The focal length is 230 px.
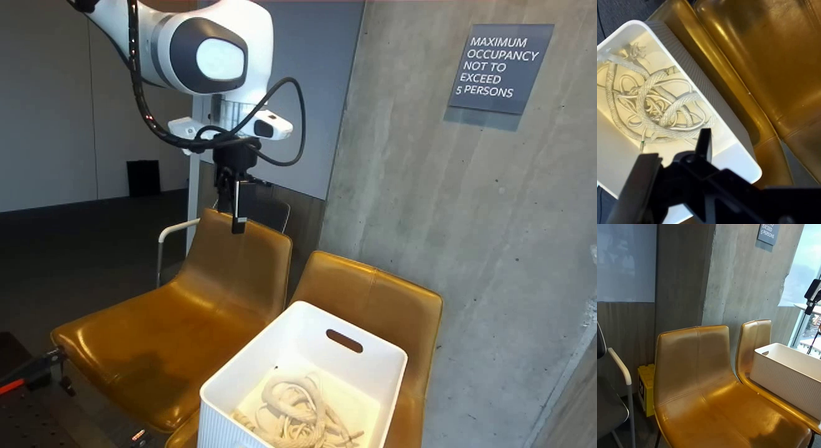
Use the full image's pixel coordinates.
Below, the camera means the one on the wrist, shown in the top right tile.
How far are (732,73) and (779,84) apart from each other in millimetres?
122

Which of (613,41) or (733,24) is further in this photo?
(733,24)

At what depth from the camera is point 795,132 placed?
56.6 cm

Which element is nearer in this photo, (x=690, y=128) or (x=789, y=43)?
(x=789, y=43)

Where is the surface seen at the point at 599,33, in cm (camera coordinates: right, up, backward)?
(-55.3, 39.9, -122.9)

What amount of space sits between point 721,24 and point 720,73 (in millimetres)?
108

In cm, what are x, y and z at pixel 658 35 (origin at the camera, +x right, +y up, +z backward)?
(-8.1, 12.4, -37.9)

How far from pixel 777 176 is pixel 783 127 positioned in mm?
139

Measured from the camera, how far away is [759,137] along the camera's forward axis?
0.599 metres

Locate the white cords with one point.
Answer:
(642, 103)

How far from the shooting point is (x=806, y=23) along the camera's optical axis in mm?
500

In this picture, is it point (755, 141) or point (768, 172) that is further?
point (755, 141)

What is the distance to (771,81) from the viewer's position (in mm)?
554

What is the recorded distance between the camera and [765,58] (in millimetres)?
534

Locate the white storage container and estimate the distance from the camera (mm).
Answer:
(734, 159), 560 mm

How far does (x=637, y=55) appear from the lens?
52.9cm

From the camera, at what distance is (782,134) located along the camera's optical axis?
0.582 metres

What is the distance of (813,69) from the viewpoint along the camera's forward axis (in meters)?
0.538

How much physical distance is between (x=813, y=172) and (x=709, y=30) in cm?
39.1
